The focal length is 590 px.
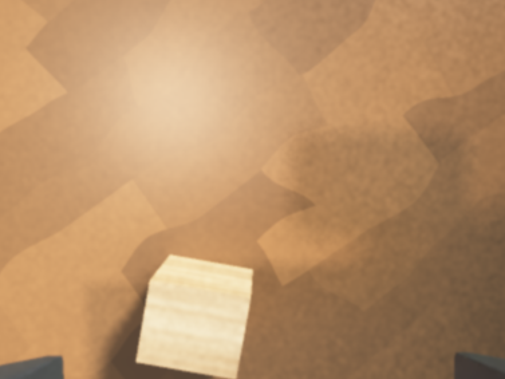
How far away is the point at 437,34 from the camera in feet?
0.629

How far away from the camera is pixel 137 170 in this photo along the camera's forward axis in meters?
0.197

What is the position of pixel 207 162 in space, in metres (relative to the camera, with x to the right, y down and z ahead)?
(-0.015, -0.009, 0.197)

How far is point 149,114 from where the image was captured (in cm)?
19.6

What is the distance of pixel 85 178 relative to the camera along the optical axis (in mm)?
198

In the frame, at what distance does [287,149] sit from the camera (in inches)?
7.71

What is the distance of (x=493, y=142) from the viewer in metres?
0.195

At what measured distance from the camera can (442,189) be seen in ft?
0.644

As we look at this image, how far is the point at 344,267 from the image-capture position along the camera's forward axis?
19.9 cm

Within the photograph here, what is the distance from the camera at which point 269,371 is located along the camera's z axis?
203 millimetres
